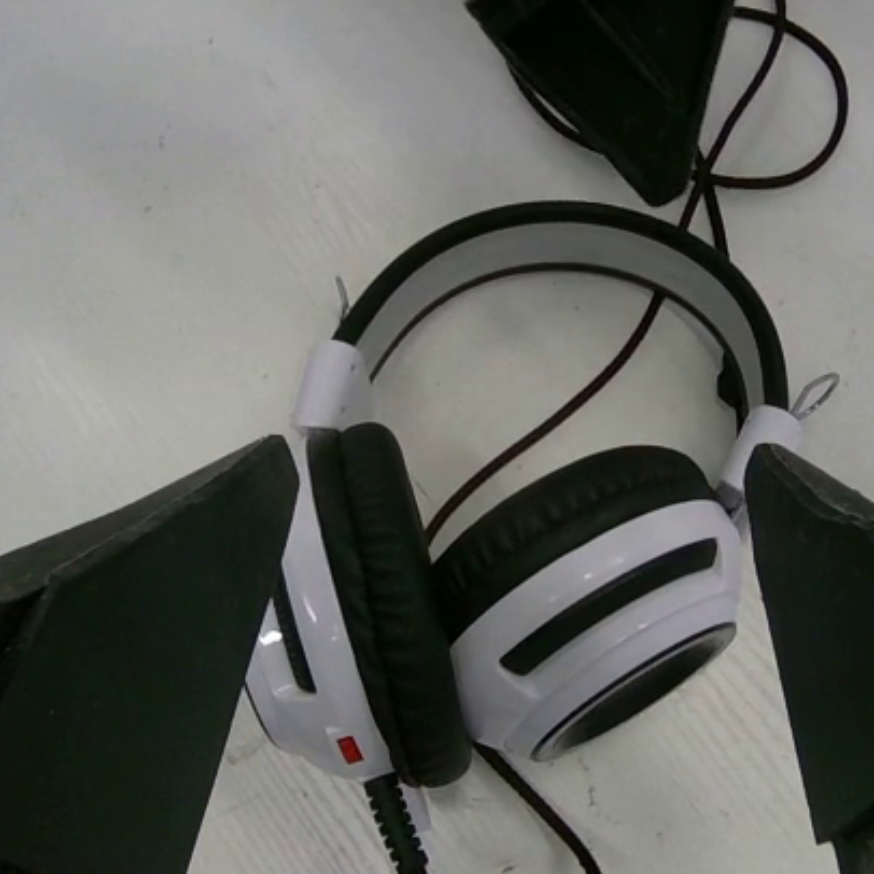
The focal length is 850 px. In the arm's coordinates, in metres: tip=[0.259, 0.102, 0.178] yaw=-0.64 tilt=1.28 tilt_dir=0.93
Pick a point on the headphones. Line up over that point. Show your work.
Headphones: pixel (588, 593)
Where the gripper would land: (524, 535)
Offset right in the image ≈ 0.016 m
Offset up in the image ≈ -0.013 m
Image right, in the arm's axes = (cos(yaw), sin(yaw)) = (cos(-0.64), sin(-0.64)) = (0.802, -0.597)
Image up, in the arm's axes = (-sin(yaw), cos(yaw)) = (0.597, 0.802)
Move = offset right × image right + offset up × image up = 0.016 × (0.802, -0.597) + (-0.013) × (0.597, 0.802) = (0.005, -0.020) m
Target = tip + move = (0.259, 0.102) + (0.005, -0.020) = (0.264, 0.082) m
Length of the move = √(0.005² + (-0.020)²) = 0.021 m
Lined up before moving (within 0.02 m)? 0.021 ≥ 0.02, so no
